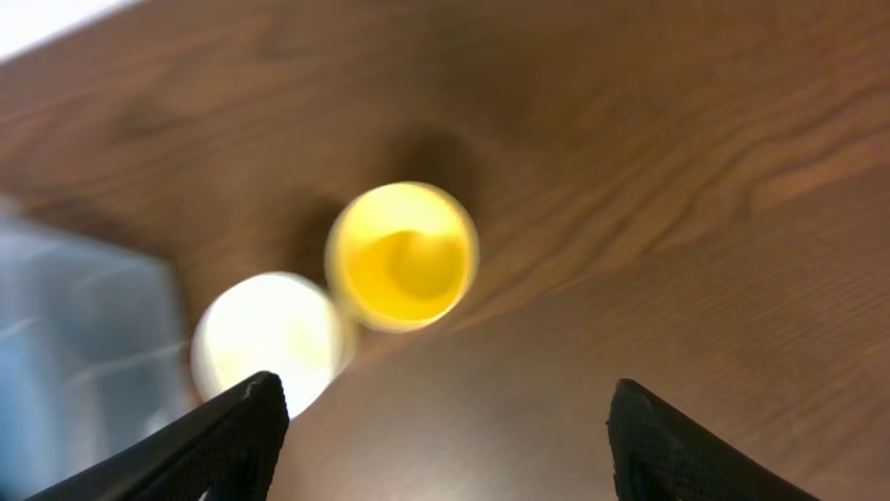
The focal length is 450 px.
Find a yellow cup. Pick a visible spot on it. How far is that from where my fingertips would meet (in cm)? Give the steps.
Where the fingertips would meet: at (440, 414), depth ≈ 9.5 cm
Yellow cup: at (403, 242), depth ≈ 31.3 cm
Forward = object depth - fingertip depth = 31.3 - 9.5 = 21.8 cm
Right of the fingertips ≈ -2.5 cm
Down from the fingertips ≈ -3.9 cm
Total distance = sqrt(forward^2 + right^2 + down^2) = sqrt(21.8^2 + (-2.5)^2 + (-3.9)^2) = 22.3 cm
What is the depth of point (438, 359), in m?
0.308
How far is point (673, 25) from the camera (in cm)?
31.4
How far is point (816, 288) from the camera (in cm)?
28.5
